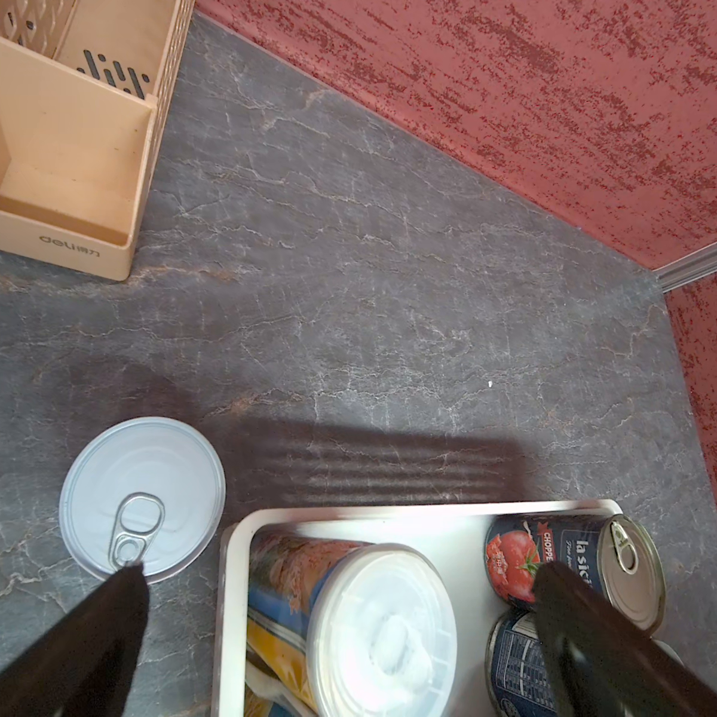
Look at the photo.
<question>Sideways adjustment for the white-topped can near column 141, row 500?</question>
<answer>100 mm left to line up with the white-topped can near column 141, row 500.</answer>
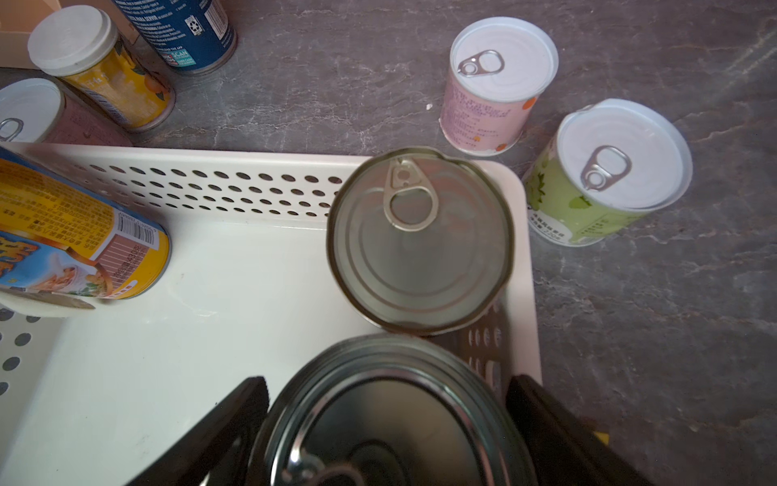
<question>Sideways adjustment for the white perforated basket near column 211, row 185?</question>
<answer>118 mm left to line up with the white perforated basket near column 211, row 185.</answer>
